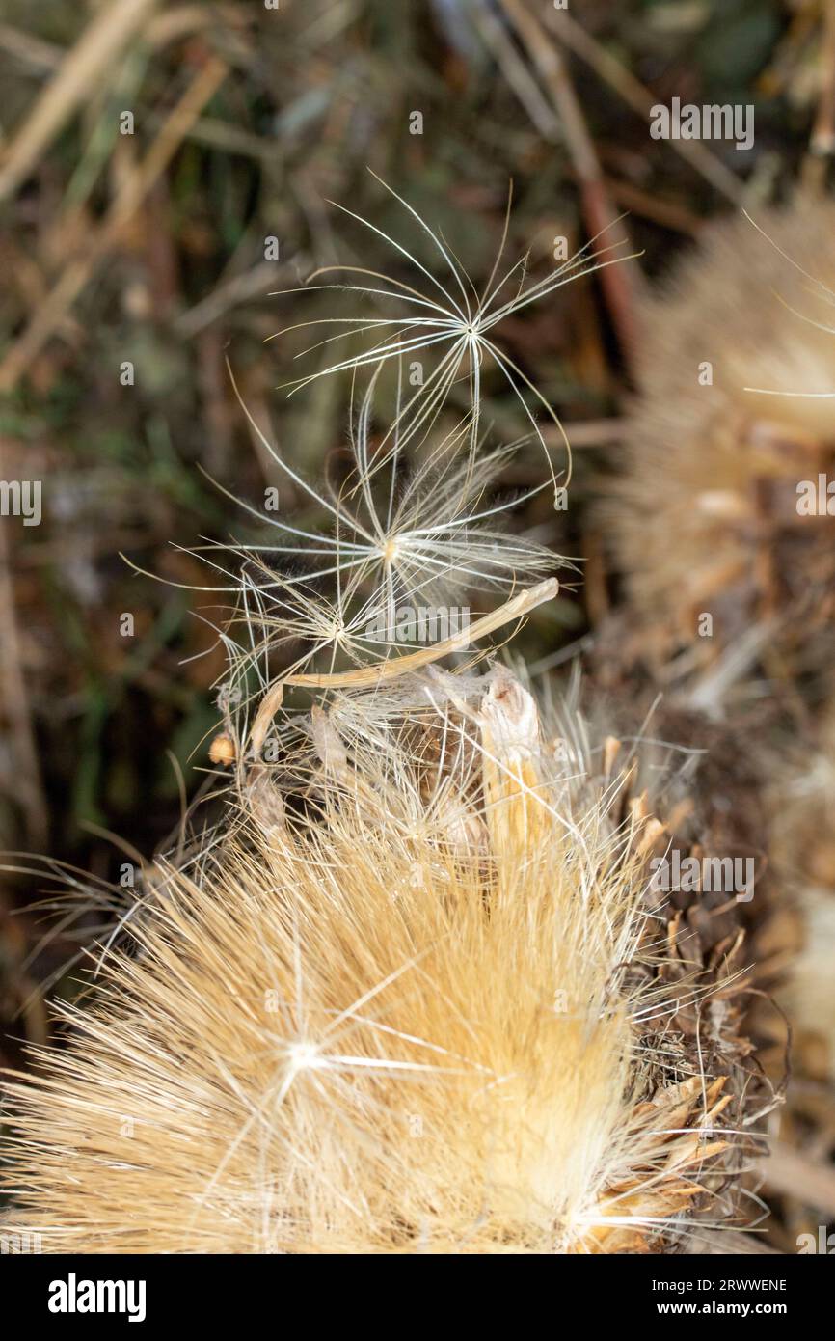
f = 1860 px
The longest measurement of the dried plant stem located at (404, 661) is around 3.2 cm.
The width across the dandelion-like seed located at (447, 327) works out to 3.2 cm.
The distance between the lens and the dandelion-like seed located at (447, 327) is 22.8 cm.
